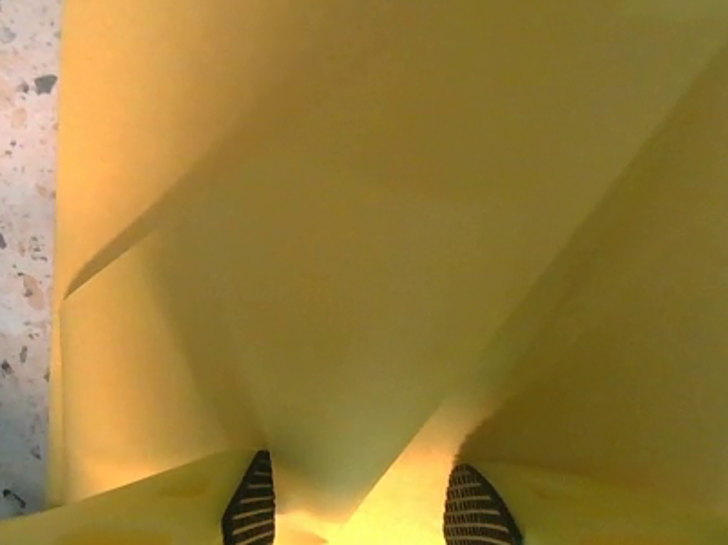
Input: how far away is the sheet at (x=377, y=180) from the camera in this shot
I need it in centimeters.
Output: 7.8 centimeters.
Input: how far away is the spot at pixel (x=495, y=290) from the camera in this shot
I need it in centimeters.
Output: 8.0 centimeters.
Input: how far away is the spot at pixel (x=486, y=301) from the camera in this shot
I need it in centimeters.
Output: 8.0 centimeters.
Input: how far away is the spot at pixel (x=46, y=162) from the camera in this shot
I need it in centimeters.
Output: 9.2 centimeters.
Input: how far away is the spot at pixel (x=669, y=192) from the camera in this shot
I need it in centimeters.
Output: 7.0 centimeters.
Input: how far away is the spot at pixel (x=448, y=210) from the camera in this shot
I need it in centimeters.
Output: 7.7 centimeters.
